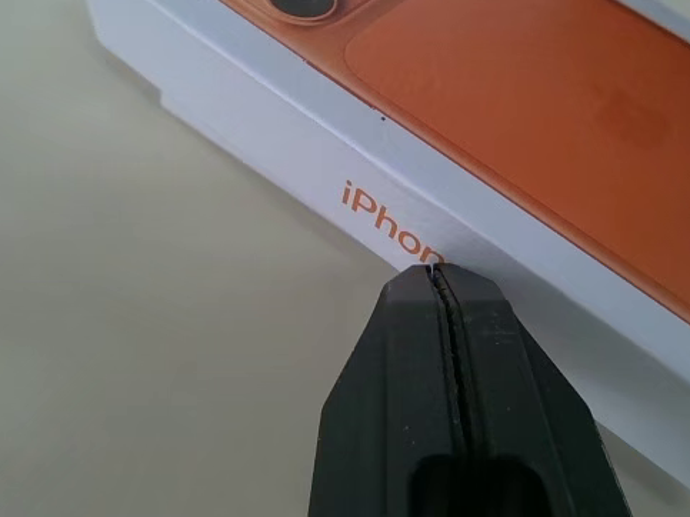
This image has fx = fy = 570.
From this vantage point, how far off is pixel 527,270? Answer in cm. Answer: That's 8.5 cm.
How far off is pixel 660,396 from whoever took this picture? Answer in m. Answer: That's 0.085 m.
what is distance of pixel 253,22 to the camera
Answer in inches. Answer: Its depth is about 4.1 in.
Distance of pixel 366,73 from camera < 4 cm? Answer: No
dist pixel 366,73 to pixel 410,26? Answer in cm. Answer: Around 1.7 cm, point to point.
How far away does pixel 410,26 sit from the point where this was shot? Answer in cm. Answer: About 10.7 cm from the camera.
